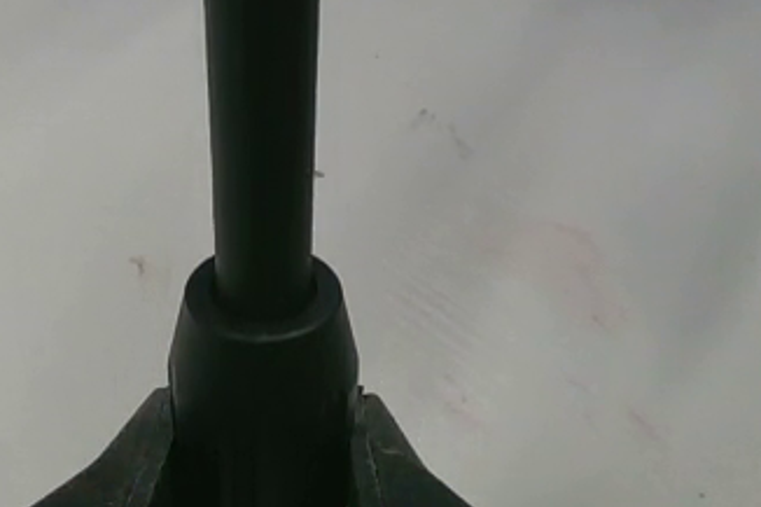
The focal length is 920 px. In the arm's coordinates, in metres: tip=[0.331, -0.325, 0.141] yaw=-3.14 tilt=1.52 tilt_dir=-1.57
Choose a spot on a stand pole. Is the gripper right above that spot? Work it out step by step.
Stand pole: pixel (262, 12)
Spot straight below the gripper: (272, 418)
Gap right in the picture ≈ -0.008 m
Gap up in the picture ≈ -0.004 m
Picture right, in the arm's axes = (cos(yaw), sin(yaw)) = (cos(-3.14), sin(-3.14)) = (-1.000, -0.002)
Picture up, in the arm's axes = (-sin(yaw), cos(yaw)) = (0.002, -1.000)
Move = gap right × picture right + gap up × picture up = -0.008 × (-1.000, -0.002) + (-0.004) × (0.002, -1.000) = (0.008, 0.004) m
New position = tip + move = (0.331, -0.325) + (0.008, 0.004) = (0.339, -0.321) m
Length of the move = √(0.008² + 0.004²) = 0.009 m
Lined up (within 0.02 m)? 0.009 < 0.02, so yes
